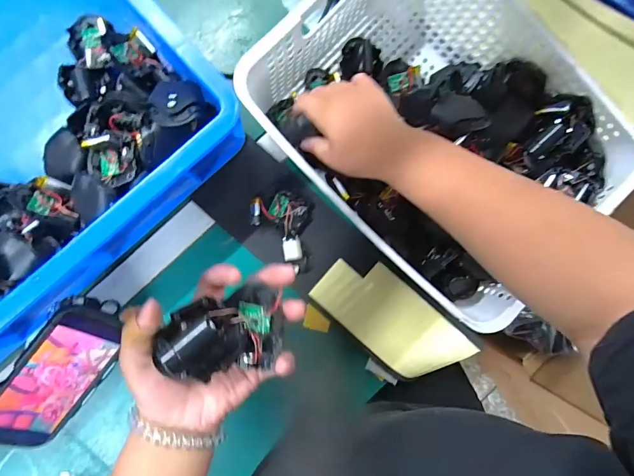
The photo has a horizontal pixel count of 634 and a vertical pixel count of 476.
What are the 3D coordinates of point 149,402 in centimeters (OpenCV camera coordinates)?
(-11.8, 11.6, 26.1)

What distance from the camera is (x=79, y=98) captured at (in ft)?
1.35

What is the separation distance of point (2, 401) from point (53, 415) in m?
0.05

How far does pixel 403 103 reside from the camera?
449 mm

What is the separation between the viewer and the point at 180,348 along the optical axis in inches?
9.52

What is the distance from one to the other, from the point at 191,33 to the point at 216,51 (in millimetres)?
40

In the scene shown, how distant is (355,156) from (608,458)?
0.903 feet

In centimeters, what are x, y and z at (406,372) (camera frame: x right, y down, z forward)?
(11.6, 17.4, 47.8)

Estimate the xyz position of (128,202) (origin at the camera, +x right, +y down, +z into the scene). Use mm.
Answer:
(-176, -33, 344)

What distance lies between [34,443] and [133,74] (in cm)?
43.1

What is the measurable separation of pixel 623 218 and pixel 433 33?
0.87 metres

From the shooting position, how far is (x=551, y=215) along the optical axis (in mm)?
250

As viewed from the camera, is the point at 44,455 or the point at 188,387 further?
the point at 44,455

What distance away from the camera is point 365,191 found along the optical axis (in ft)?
1.41

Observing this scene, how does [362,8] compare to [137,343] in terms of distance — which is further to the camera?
[362,8]

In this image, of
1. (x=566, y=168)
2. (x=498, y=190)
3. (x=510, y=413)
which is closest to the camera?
(x=498, y=190)

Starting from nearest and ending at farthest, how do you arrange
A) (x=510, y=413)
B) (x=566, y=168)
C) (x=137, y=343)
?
(x=137, y=343) → (x=566, y=168) → (x=510, y=413)

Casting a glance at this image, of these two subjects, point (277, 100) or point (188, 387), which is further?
point (277, 100)

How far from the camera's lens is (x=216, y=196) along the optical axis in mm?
463

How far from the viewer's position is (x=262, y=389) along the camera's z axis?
0.46 meters

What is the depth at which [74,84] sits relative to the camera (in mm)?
414

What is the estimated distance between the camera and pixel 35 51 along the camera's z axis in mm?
435

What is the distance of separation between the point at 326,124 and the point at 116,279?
313 millimetres
